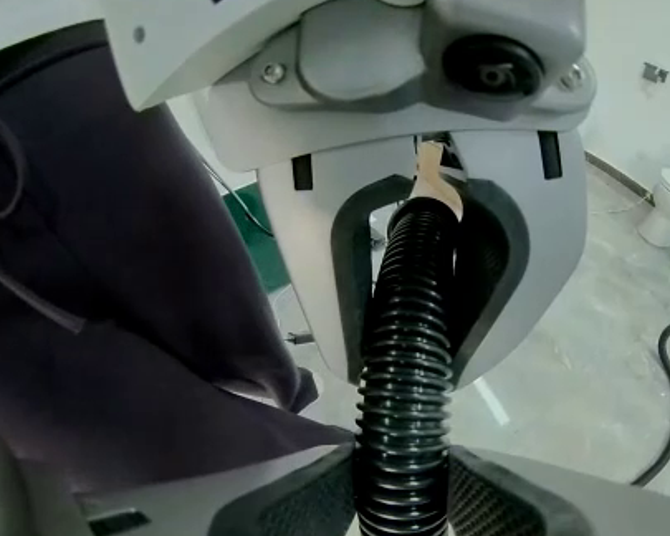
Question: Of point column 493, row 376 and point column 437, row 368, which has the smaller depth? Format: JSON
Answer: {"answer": "point column 437, row 368"}

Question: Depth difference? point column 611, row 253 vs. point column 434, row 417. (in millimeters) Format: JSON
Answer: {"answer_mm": 821}

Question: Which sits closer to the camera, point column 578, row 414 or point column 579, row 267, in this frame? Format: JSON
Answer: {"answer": "point column 578, row 414"}

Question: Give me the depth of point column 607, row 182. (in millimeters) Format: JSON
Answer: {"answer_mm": 1391}

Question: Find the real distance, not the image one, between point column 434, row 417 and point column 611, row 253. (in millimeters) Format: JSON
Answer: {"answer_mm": 1710}

